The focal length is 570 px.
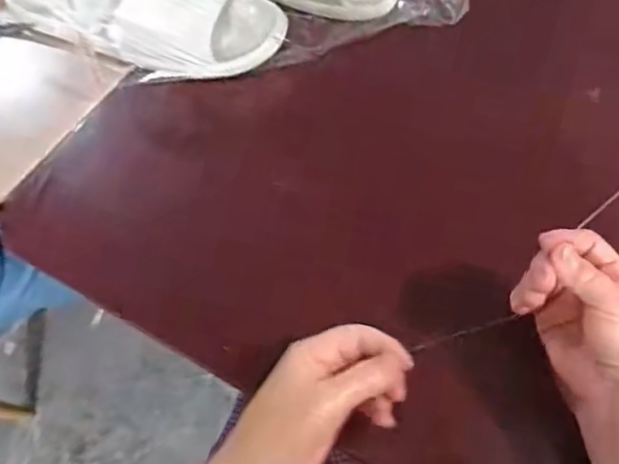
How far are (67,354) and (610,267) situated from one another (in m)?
1.193

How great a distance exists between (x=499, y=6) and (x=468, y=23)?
42 millimetres

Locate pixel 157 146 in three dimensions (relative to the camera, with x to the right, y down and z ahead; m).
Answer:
(-0.131, -0.080, 0.568)

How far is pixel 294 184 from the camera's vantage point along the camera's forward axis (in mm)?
590

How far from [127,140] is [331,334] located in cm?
29.3

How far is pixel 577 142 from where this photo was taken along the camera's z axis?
1.751 ft

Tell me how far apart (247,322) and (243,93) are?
8.73 inches

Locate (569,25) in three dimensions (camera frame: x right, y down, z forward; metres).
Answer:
(0.276, -0.221, 0.555)

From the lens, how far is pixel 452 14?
526 millimetres

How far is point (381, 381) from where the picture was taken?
14.53 inches

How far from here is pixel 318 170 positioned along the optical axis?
59.1 cm

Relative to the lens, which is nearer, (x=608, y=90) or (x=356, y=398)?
(x=356, y=398)

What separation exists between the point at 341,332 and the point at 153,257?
245mm

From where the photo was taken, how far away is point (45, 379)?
4.300 ft

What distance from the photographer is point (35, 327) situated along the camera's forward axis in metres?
1.363

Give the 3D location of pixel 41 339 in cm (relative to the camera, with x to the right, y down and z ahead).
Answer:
(-52.0, 21.5, 133.4)

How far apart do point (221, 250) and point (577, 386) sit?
354 mm

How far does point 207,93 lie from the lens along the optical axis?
577mm

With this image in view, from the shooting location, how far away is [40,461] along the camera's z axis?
1270 mm
